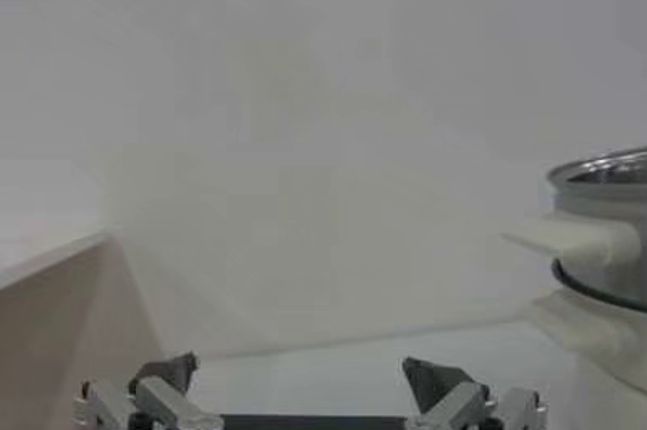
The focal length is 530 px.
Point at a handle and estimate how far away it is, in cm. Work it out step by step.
Location: (589, 241)
Edges: (512, 231), (640, 249)
Apparent size = sqrt((640 - 512)^2 + (249 - 231)^2) = 129 px
True size: about 7.7 cm
Depth = focal length * true size / apparent size = 530 * 7.7 / 129 = 31.6 cm
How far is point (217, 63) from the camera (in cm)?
67.1
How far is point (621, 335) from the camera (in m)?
0.32
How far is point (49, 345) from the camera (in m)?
0.78
